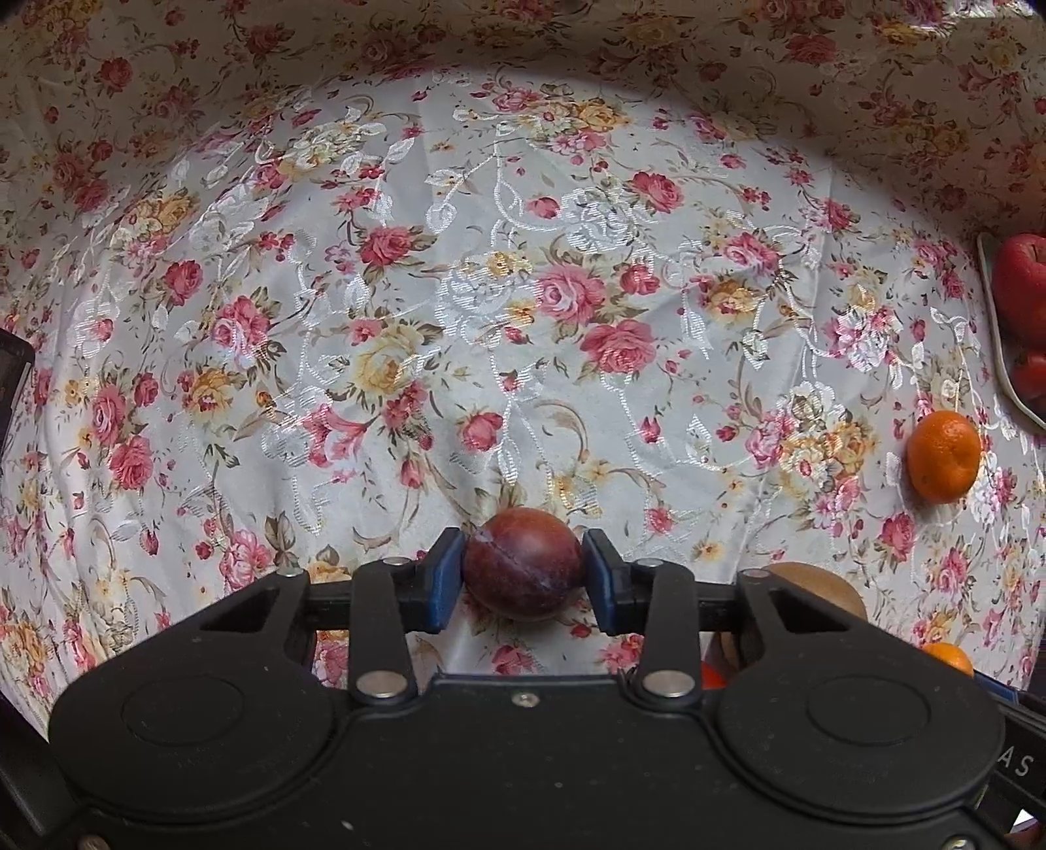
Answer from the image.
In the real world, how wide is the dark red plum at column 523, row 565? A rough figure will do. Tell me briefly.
My estimate is 0.03 meters.

